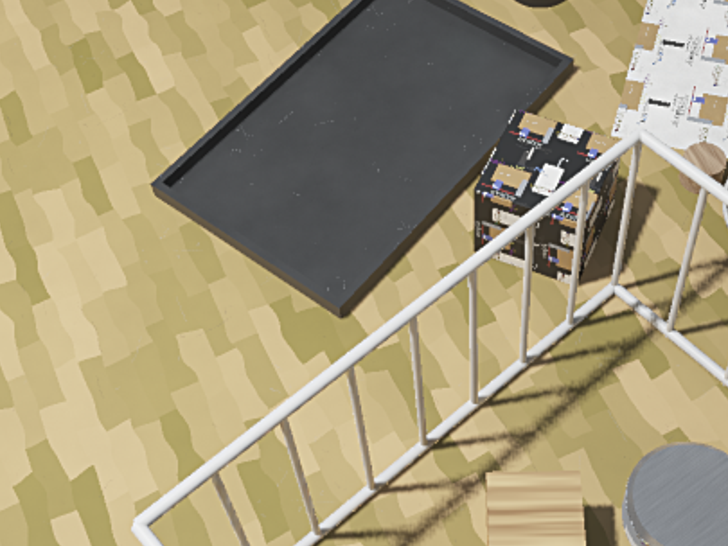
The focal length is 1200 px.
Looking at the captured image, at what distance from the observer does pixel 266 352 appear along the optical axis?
890mm

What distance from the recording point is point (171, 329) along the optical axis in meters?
0.908

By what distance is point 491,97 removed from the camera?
3.305 ft

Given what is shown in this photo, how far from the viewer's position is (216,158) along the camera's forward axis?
0.994 m

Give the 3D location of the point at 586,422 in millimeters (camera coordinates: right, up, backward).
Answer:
(156, -105, -837)

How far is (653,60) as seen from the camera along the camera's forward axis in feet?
3.348

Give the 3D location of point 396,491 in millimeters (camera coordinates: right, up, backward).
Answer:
(22, -149, -821)

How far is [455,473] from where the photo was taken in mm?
824

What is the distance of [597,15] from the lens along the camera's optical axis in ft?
3.462

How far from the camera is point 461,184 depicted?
0.951 metres

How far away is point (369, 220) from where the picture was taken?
94.7 centimetres
